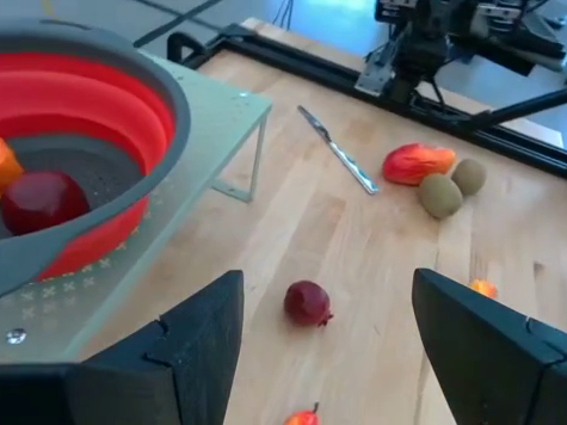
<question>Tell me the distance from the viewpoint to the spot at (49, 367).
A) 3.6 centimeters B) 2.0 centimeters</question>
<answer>A</answer>
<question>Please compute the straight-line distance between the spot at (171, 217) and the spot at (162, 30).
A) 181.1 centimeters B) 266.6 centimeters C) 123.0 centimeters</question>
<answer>B</answer>
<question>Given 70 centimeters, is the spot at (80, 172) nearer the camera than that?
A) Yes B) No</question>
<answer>A</answer>
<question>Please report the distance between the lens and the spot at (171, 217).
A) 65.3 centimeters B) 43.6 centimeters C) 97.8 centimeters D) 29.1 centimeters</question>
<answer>D</answer>
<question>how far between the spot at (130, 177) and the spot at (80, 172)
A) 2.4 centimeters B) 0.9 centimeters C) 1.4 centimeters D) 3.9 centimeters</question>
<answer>D</answer>
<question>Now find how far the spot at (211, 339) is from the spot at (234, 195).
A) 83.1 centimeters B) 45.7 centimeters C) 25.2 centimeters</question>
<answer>B</answer>
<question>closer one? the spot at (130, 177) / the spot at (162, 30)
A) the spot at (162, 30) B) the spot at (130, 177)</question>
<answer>B</answer>
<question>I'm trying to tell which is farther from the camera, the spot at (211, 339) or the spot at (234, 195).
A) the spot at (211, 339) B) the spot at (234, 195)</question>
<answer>B</answer>
